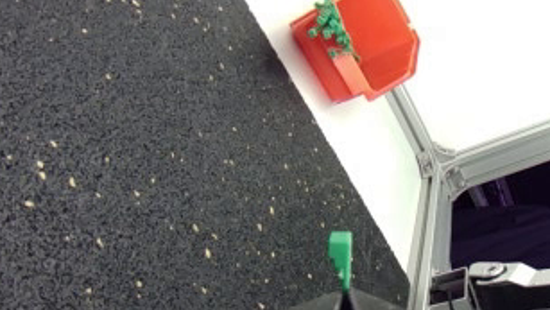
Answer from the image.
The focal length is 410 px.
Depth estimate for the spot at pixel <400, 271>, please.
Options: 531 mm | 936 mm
531 mm
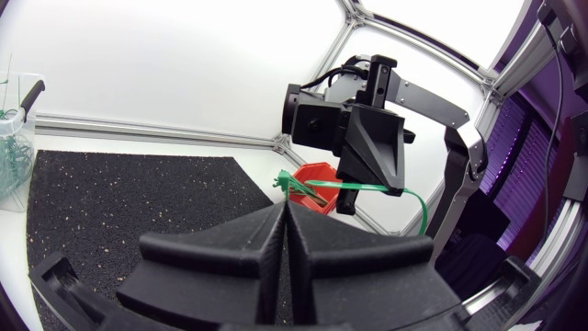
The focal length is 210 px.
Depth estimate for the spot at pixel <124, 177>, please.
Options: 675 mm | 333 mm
333 mm
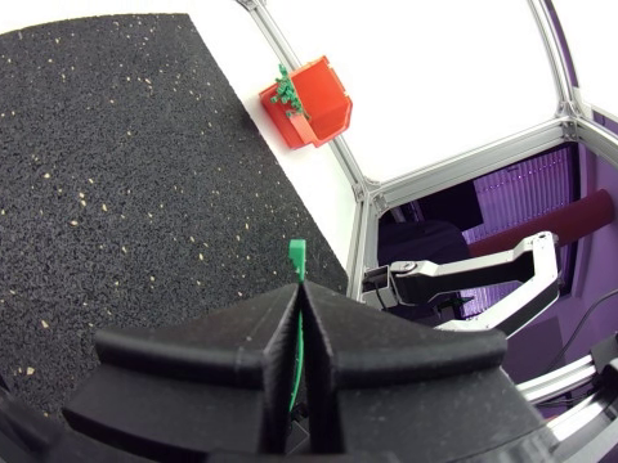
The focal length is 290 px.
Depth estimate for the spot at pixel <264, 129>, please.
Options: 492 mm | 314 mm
492 mm
